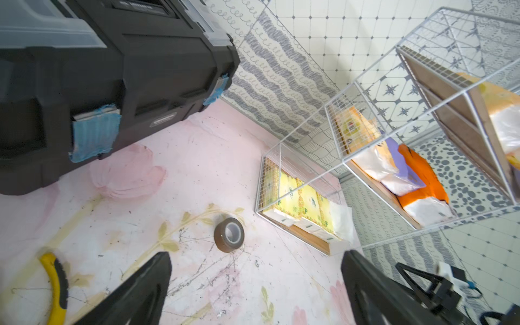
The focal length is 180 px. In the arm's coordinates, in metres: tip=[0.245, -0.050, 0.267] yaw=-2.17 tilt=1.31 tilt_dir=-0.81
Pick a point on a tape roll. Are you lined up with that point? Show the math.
Tape roll: at (228, 234)
Going straight down, the gripper lands at: (137, 312)
Offset right in the picture ~ 0.109 m
Offset up in the picture ~ 0.118 m
Picture right, in the arm's axes = (cos(yaw), sin(yaw)) = (cos(-2.17), sin(-2.17)) = (-0.564, -0.826)
Picture up, in the arm's axes = (-sin(yaw), cos(yaw)) = (0.826, -0.564)
Move = offset right * picture right + offset up * picture up = 0.109 * (-0.564, -0.826) + 0.118 * (0.826, -0.564) = (0.036, -0.157) m
New position = tip + move = (0.245, -0.050) + (0.036, -0.157) = (0.281, -0.207) m
Distance to move = sqrt(0.036**2 + (-0.157)**2) = 0.161 m
Lined up (within 0.02 m)? 0.161 >= 0.02, so no
